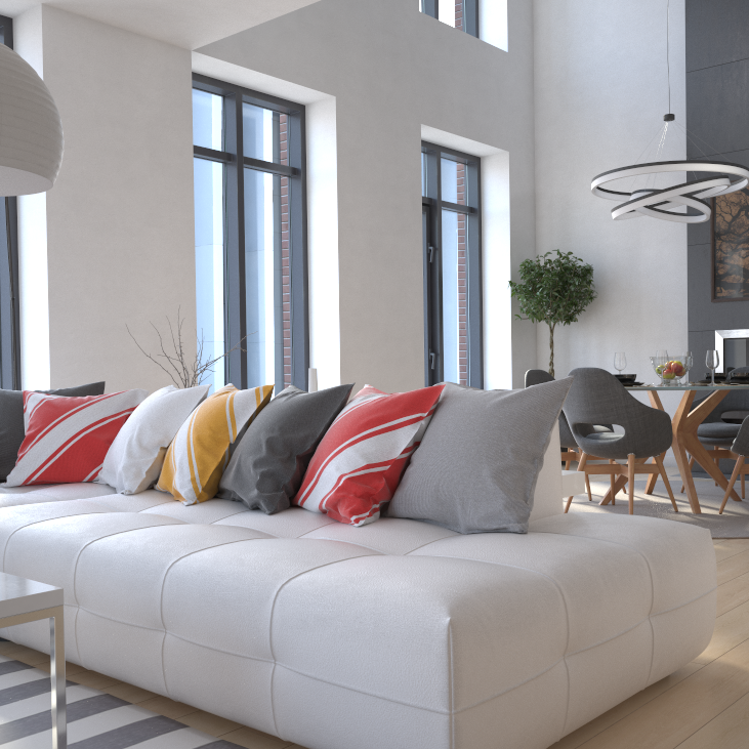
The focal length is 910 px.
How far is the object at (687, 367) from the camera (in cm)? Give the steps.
Endpoints: (688, 351), (686, 384)
True size ≈ 22.6 cm
Size in pixels = √((688 − 686)² + (384 − 351)²) = 33 px
Depth = focal length × true size / size in pixels = 910 × 22.6 / 33 = 623.2 cm
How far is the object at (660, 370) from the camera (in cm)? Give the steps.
Endpoints: (657, 351), (672, 379)
True size ≈ 19.4 cm
Size in pixels = √((672 − 657)² + (379 − 351)²) = 32 px
Depth = focal length × true size / size in pixels = 910 × 19.4 / 32 = 551.7 cm
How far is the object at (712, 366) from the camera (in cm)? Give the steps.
Endpoints: (715, 350), (712, 383)
True size ≈ 21.6 cm
Size in pixels = √((715 − 712)² + (383 − 350)²) = 33 px
Depth = focal length × true size / size in pixels = 910 × 21.6 / 33 = 595.6 cm
